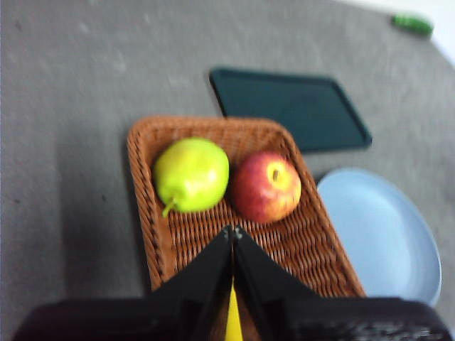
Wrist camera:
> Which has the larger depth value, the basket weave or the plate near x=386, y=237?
plate
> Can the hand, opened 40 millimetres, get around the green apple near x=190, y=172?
no
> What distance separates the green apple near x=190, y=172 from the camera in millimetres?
292
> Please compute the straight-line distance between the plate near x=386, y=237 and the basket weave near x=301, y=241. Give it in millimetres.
173
